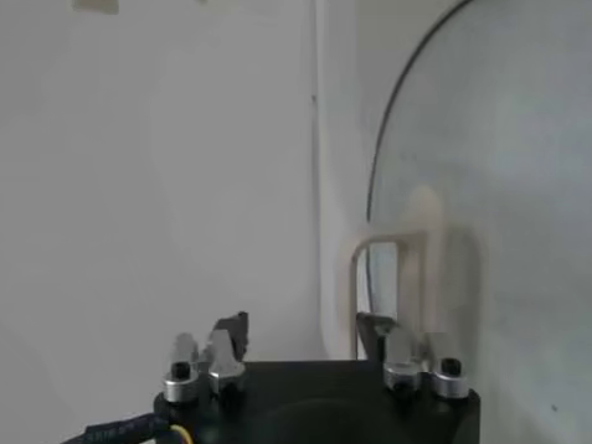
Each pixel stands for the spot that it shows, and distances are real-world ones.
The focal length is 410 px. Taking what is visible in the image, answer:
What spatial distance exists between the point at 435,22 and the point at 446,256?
0.414 feet

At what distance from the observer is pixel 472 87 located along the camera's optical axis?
0.196 meters

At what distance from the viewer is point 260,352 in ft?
1.977

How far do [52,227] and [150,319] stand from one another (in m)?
0.177

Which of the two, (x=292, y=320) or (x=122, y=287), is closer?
(x=122, y=287)

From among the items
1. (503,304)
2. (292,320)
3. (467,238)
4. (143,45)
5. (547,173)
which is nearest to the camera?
(547,173)

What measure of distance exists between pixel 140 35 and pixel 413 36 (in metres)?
0.356

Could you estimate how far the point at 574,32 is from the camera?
13.9 centimetres

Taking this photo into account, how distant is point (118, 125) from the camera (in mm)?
496

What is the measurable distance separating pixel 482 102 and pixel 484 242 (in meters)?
0.064

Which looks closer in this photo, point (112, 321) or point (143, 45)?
point (143, 45)

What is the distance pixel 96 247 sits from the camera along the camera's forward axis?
527 mm

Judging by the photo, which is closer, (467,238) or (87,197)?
(467,238)

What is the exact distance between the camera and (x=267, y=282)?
57.9 centimetres

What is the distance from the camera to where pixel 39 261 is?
51.8 cm

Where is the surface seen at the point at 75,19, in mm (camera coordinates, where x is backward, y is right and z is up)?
(-461, -254, 233)

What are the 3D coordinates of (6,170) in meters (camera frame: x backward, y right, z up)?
(-0.486, -0.356, 0.063)

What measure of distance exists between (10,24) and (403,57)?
44.9cm

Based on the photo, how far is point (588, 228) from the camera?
0.140m

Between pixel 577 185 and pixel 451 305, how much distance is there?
12.3 centimetres

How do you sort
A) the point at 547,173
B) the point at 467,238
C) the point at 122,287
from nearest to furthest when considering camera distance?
the point at 547,173 → the point at 467,238 → the point at 122,287

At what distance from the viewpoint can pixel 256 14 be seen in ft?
1.624

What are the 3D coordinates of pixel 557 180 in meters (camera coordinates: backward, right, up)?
(-0.151, 0.094, 0.015)
